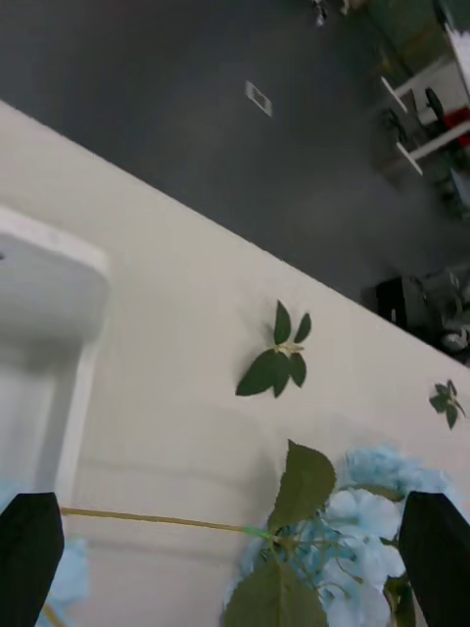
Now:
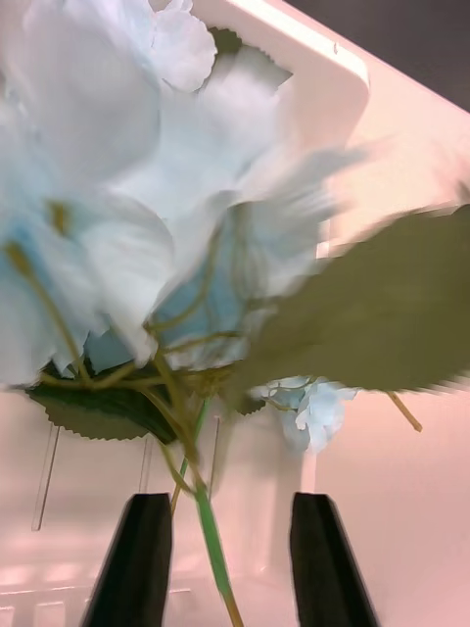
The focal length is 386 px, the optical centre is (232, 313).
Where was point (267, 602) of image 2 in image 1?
out of view
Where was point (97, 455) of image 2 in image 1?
out of view
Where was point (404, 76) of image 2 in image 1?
[210, 223]
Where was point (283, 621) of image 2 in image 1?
out of view
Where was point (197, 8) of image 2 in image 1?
out of view
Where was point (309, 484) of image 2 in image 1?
out of view
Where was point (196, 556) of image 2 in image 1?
out of view
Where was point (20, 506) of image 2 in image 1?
out of view
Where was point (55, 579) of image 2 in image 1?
out of view
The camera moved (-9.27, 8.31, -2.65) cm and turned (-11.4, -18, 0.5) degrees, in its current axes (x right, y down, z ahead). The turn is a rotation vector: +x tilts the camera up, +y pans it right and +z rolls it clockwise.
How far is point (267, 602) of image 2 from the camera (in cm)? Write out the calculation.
Match in image 1: out of view, so can't triangulate
Estimated depth ≈ 27.4 cm
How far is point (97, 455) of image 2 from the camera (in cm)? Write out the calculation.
Match in image 1: out of view, so can't triangulate
Estimated depth ≈ 24.6 cm
